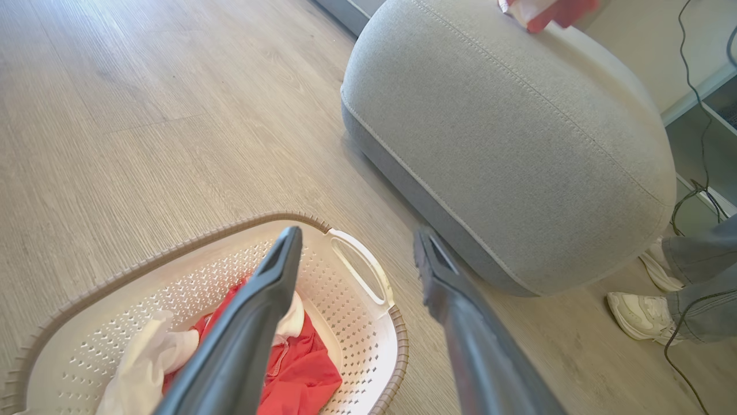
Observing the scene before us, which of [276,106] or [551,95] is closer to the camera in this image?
[551,95]

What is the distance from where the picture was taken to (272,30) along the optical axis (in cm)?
86.8

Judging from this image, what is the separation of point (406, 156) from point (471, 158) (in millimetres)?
120

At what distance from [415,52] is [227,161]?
38.5 centimetres

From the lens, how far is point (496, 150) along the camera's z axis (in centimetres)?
41.8

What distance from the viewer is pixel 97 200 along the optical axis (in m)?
0.40

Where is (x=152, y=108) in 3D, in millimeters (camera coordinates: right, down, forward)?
(-410, -172, 532)

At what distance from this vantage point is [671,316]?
0.65m

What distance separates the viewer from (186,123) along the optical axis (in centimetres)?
54.3

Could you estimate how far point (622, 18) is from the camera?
1.34m

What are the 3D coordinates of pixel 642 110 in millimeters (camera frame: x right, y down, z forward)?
(388, -123, 378)

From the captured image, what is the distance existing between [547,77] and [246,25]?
827 millimetres

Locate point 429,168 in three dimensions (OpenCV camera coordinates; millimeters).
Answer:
(113, -54, 500)

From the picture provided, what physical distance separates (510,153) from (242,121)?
1.708 feet

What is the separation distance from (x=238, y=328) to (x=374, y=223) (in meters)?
0.52

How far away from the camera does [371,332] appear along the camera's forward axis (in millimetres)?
336

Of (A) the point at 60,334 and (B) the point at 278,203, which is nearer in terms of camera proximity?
(A) the point at 60,334

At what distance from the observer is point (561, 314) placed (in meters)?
0.63

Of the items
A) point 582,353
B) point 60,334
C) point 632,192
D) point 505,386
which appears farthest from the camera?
point 582,353

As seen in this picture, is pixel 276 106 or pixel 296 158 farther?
pixel 276 106

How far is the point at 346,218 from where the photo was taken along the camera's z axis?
560mm

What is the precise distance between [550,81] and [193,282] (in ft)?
1.69

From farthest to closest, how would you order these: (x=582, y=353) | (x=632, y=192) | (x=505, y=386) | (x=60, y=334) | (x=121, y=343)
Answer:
(x=582, y=353)
(x=632, y=192)
(x=121, y=343)
(x=60, y=334)
(x=505, y=386)
